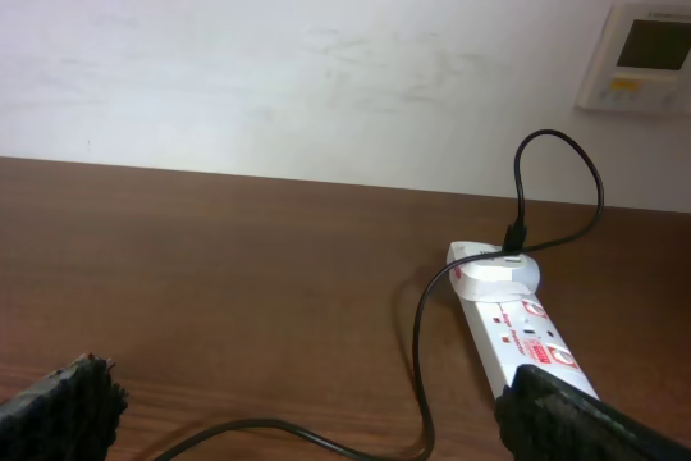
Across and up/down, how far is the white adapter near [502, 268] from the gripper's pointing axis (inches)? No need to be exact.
The gripper should go 6 in to the right and 4 in down.
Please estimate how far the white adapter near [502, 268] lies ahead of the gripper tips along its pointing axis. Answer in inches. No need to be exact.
The white adapter near [502, 268]: 10 in.
